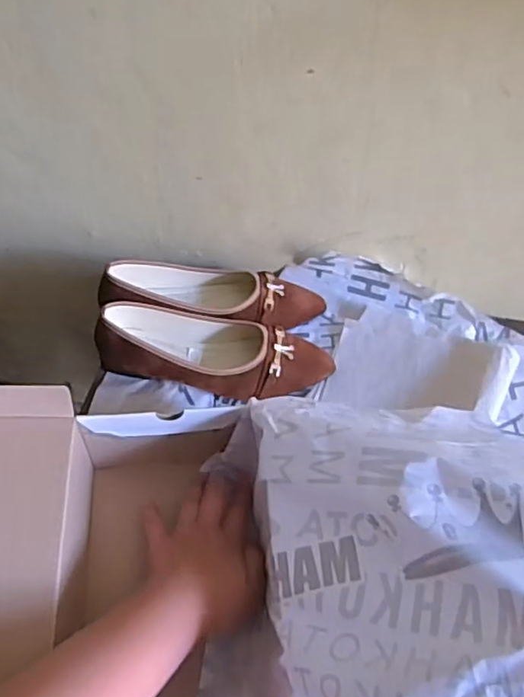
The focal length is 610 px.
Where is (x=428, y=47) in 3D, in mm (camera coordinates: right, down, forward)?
(133, -246, 500)

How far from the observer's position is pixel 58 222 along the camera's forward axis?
735 millimetres

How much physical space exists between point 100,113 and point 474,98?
1.170 feet

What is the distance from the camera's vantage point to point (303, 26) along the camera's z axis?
0.506 m

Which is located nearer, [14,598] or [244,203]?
[14,598]

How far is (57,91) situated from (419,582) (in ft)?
1.806

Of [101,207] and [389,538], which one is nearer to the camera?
[389,538]

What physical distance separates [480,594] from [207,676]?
0.230m

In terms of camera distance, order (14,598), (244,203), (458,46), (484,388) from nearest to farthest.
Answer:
(14,598)
(458,46)
(484,388)
(244,203)

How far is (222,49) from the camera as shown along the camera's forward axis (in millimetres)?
536

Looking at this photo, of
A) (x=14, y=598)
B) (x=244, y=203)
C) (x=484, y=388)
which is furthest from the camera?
(x=244, y=203)

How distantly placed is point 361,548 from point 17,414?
0.293 m

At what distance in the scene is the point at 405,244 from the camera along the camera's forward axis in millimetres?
662

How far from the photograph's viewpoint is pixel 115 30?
537 mm

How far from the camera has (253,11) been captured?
0.507 m

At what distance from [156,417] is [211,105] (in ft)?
0.998

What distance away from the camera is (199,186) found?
2.138ft

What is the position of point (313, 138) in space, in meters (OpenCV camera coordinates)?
(0.046, -0.200, 0.573)

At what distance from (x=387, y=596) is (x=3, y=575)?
0.259m

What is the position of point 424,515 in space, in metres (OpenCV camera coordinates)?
(0.100, 0.105, 0.398)

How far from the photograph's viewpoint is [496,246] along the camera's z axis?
0.645 meters

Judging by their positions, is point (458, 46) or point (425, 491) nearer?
point (425, 491)

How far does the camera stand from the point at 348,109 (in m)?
0.546
